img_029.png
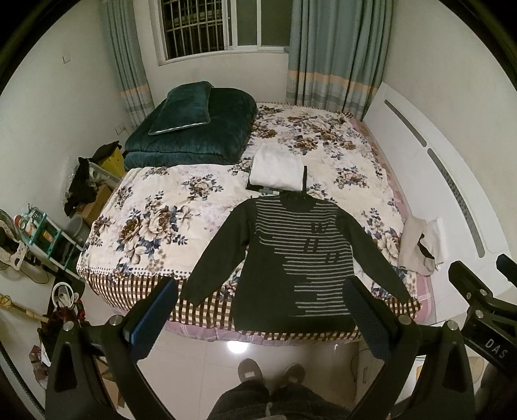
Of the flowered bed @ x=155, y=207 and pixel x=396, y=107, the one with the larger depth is pixel x=396, y=107.
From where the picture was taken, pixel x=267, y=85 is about 128.9 centimetres away.
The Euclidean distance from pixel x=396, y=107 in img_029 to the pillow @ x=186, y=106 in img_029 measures 121.4 centimetres.
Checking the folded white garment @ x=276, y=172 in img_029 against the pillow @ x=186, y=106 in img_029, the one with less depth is the folded white garment.
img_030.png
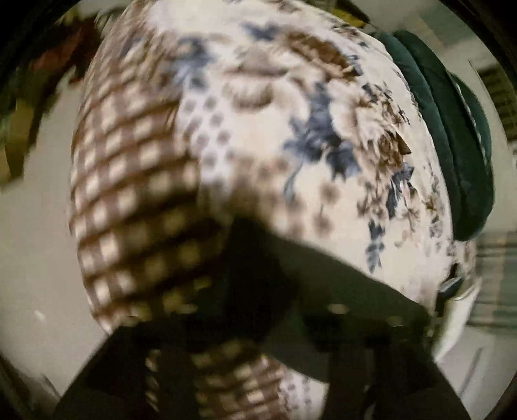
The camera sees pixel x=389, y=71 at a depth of 39.4 centimetres.
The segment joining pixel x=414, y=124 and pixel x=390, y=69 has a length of 21.9 centimetres.
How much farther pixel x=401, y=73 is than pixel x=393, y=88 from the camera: 7.8 centimetres.
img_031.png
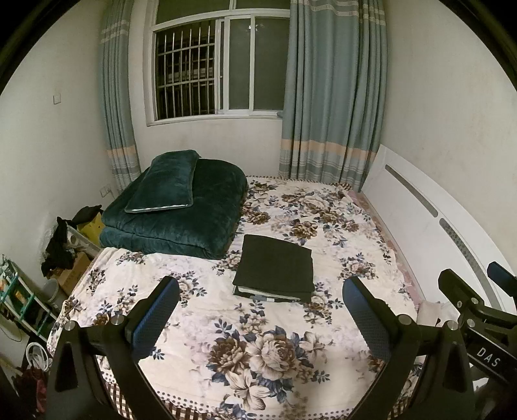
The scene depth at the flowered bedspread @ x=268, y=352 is 45.0 centimetres.
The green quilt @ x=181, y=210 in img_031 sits 77.1 centimetres from the camera.
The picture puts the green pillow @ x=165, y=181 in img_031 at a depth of 84.6 centimetres.
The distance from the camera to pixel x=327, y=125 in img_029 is 110.6 centimetres.
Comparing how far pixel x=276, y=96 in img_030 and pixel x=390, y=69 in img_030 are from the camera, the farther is pixel x=390, y=69 in img_030.
